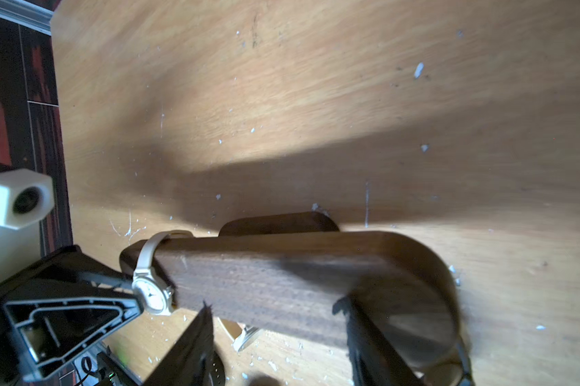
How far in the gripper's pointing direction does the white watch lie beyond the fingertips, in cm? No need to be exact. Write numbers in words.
five centimetres

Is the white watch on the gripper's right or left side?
left

